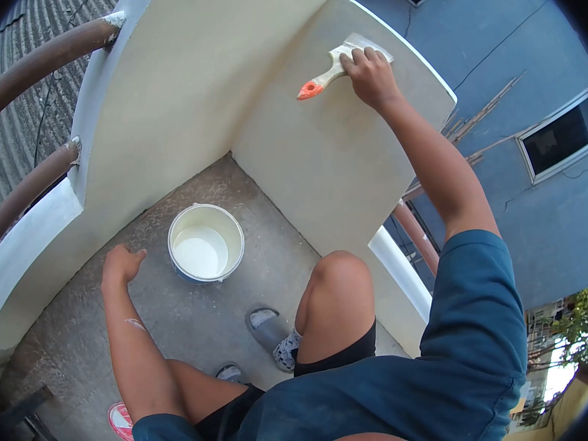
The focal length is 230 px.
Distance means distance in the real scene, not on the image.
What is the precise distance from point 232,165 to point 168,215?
309mm

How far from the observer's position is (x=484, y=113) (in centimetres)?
145.4

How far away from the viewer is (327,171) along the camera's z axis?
598 mm

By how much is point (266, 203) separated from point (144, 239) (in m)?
0.453

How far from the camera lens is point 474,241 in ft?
0.619

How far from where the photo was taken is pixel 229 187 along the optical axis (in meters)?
0.778

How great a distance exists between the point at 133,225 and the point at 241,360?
1.749 feet

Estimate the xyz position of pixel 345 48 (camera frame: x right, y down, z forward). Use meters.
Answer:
(0.102, -0.334, 0.338)

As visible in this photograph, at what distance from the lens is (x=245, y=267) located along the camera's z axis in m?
0.707

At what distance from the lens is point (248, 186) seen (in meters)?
0.820

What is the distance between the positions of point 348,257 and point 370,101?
28.5 centimetres

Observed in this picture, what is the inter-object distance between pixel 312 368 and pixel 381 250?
44.0 centimetres

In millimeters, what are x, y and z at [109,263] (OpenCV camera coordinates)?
(-317, 74, 287)

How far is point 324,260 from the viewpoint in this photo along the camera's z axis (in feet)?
1.466

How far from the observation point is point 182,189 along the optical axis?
68.5cm

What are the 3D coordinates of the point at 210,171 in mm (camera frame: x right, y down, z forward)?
(-297, -175, 760)

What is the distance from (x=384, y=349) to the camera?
871mm

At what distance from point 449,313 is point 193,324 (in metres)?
0.637
